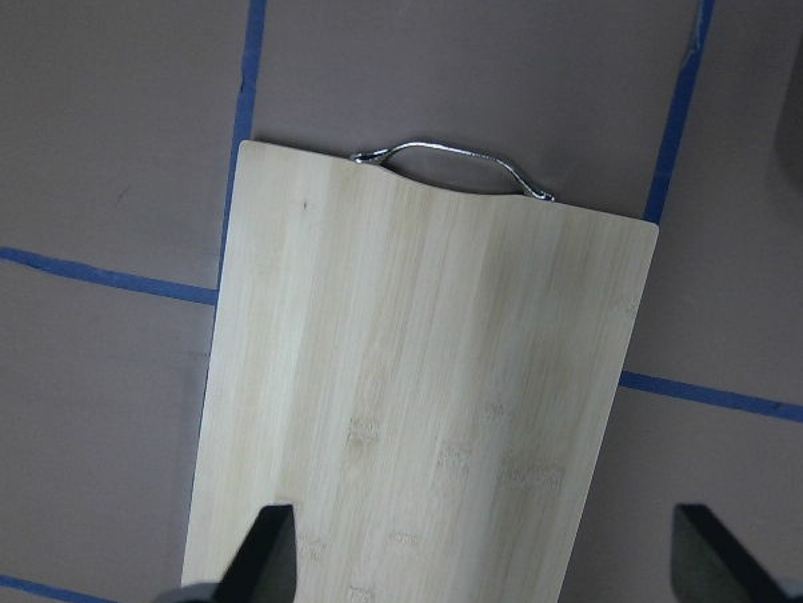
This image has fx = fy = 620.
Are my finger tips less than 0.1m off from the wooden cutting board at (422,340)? Nope.
